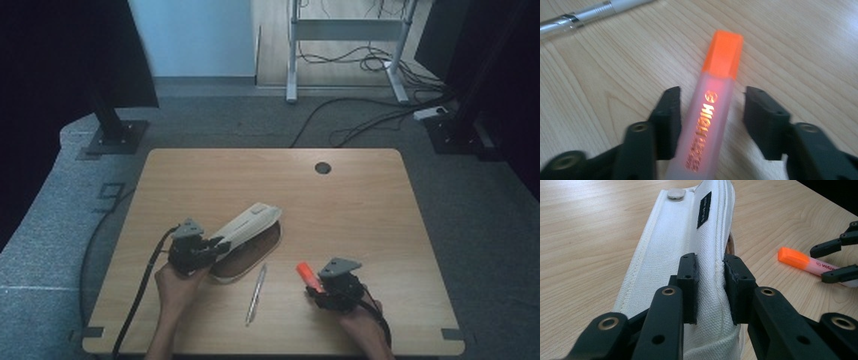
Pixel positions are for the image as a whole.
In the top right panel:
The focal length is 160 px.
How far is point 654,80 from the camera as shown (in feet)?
0.40

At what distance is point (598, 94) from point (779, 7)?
0.17m

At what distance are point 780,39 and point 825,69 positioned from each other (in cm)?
4.2

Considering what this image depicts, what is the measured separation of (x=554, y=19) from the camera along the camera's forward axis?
0.434 ft

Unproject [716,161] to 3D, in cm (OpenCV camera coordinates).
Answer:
(1.0, 4.0, 9.1)

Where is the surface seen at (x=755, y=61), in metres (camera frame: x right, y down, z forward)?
(0.045, -0.023, 0.130)

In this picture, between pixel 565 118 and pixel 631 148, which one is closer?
pixel 631 148

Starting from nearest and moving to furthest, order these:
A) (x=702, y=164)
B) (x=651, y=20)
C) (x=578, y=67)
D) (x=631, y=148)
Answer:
(x=631, y=148) → (x=702, y=164) → (x=578, y=67) → (x=651, y=20)

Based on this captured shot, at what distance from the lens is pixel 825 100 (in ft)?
0.38

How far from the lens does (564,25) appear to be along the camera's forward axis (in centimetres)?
13.4

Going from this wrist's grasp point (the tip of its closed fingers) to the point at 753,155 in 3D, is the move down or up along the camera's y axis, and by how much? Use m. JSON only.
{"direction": "down", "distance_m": 0.034}

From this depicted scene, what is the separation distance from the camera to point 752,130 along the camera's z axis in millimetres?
84

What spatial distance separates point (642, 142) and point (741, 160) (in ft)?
0.22

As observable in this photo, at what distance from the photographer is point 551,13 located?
15.0 cm

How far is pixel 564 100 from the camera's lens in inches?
4.48

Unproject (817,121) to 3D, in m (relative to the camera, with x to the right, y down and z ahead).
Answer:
(0.081, 0.022, 0.109)

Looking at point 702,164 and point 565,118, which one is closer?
point 702,164

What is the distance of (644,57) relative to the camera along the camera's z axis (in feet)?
0.43

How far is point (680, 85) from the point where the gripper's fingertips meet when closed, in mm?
26

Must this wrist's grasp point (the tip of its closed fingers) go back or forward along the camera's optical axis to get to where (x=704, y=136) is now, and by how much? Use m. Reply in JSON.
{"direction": "back", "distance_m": 0.021}

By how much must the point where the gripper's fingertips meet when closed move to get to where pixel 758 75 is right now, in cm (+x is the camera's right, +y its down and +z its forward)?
(3.7, -1.8, 1.2)

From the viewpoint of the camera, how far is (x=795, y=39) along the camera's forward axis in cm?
13.9

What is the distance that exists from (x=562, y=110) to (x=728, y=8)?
0.16 metres

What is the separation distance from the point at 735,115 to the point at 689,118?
0.126 ft

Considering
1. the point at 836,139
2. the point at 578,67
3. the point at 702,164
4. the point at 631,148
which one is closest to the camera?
the point at 631,148

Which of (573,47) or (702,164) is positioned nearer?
(702,164)

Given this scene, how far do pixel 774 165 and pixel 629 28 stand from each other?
0.15m
